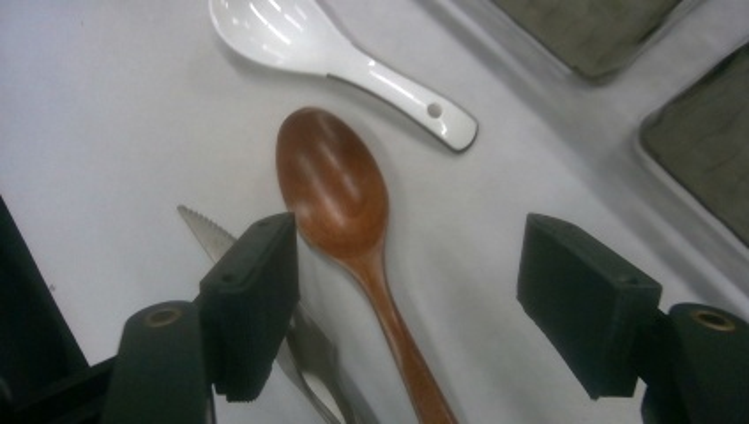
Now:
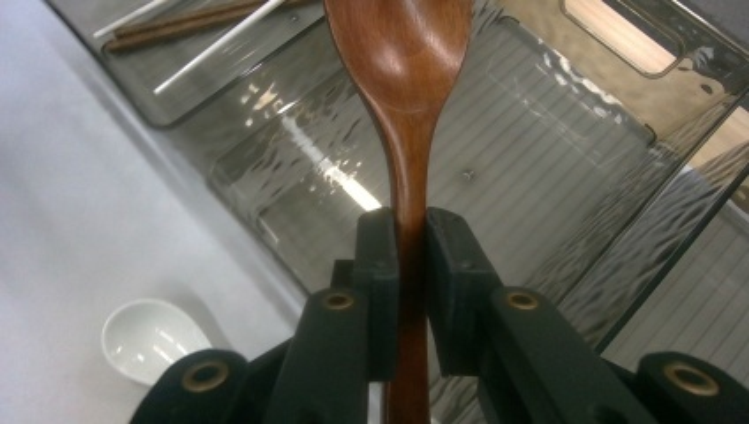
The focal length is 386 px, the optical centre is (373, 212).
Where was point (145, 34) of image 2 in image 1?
out of view
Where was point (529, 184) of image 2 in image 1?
out of view
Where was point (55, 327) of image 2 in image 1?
[160, 29]
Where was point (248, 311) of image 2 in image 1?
[373, 0]
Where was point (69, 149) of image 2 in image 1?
out of view
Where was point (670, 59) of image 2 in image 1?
out of view
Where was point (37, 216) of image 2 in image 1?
out of view
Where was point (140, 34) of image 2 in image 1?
out of view
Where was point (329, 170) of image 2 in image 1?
out of view
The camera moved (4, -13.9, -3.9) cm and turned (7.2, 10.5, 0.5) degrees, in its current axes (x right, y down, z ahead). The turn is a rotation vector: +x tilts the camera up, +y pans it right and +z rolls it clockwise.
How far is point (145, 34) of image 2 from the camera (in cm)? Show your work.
Same point in image 1: out of view, so can't triangulate
Depth by eye ≈ 27.9 cm
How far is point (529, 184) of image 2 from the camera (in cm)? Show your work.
Same point in image 1: out of view, so can't triangulate
Depth by eye ≈ 26.2 cm
